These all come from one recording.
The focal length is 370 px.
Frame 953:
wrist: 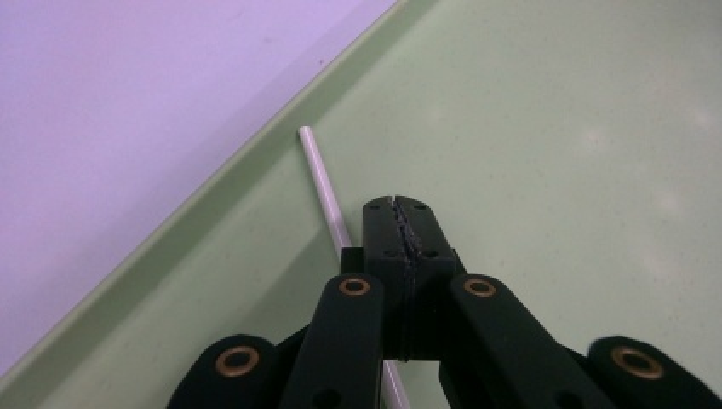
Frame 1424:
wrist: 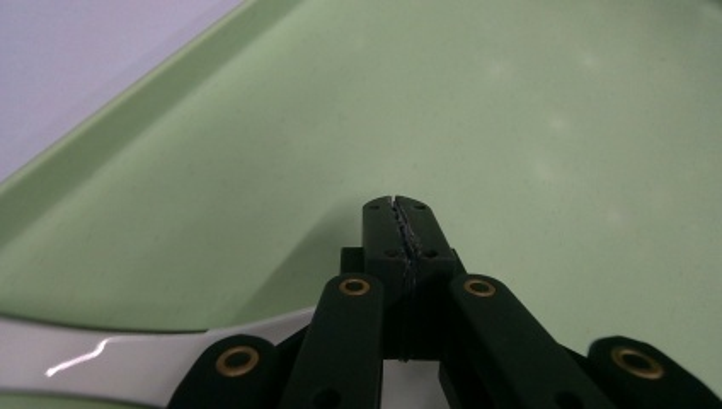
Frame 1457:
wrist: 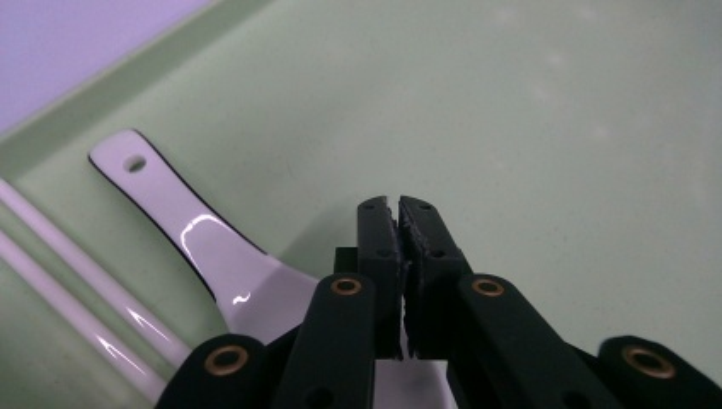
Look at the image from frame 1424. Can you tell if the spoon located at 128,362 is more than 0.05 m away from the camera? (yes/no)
Yes.
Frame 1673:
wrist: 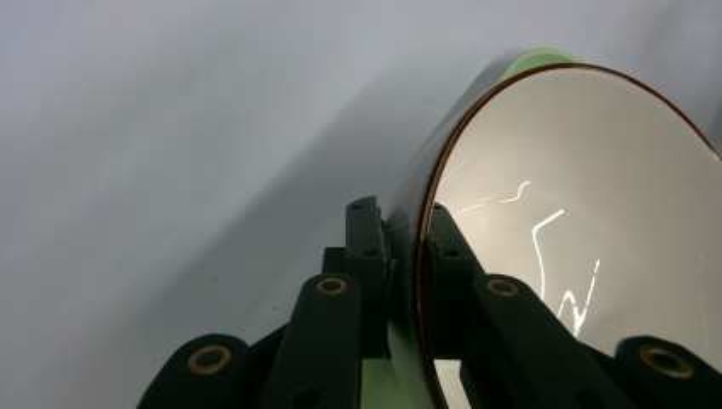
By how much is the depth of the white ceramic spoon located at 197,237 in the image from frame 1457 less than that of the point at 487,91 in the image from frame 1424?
0.040 m.
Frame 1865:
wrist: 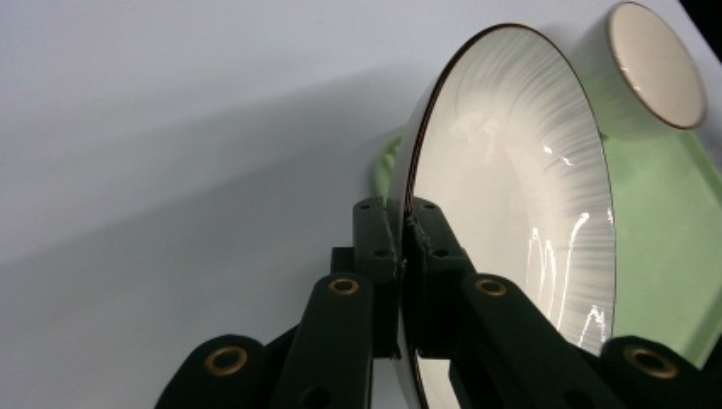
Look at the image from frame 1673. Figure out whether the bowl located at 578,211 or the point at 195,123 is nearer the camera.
The point at 195,123.
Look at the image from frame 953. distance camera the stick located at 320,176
0.124 m.
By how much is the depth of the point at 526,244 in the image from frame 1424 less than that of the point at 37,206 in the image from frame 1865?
0.036 m.
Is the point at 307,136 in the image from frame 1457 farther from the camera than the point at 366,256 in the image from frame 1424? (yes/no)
Yes.
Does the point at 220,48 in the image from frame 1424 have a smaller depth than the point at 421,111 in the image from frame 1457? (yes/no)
Yes.
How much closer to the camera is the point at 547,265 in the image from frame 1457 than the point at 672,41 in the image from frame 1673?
0.094 m.
